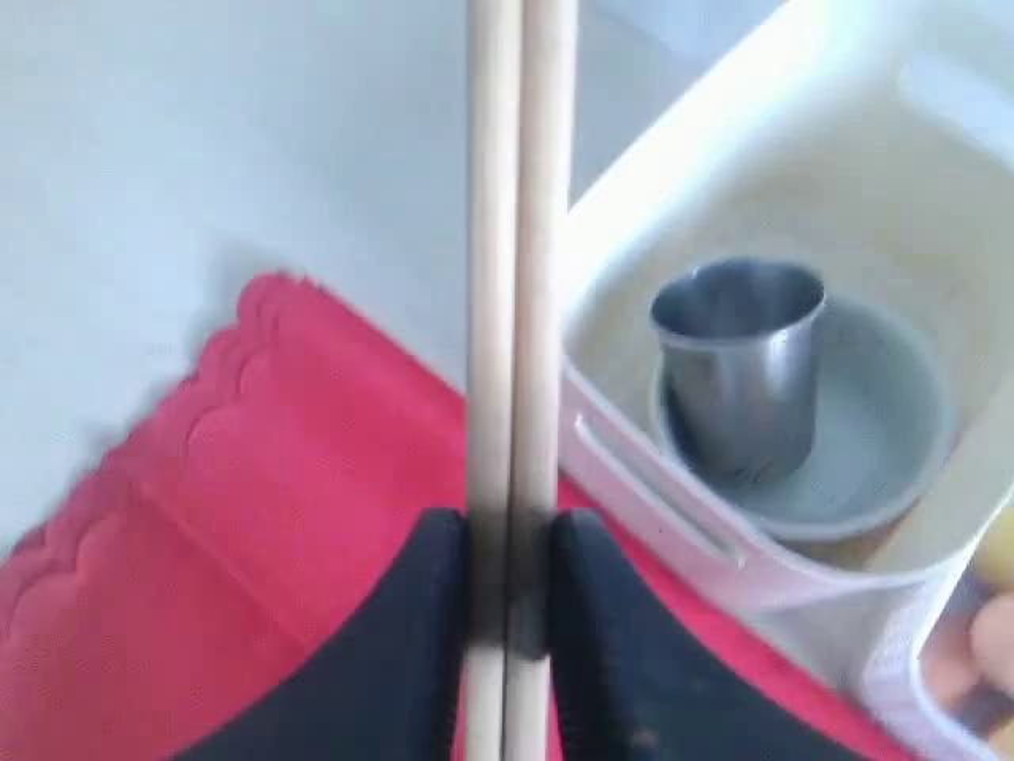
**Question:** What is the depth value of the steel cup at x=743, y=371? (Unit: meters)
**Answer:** 0.333 m.

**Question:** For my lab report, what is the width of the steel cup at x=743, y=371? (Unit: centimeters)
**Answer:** 6.7 cm.

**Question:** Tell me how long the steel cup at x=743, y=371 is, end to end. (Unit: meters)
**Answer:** 0.105 m.

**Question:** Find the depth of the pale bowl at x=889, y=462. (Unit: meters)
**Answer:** 0.367 m.

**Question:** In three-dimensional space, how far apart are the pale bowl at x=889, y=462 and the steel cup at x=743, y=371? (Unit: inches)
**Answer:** 3.7 in.

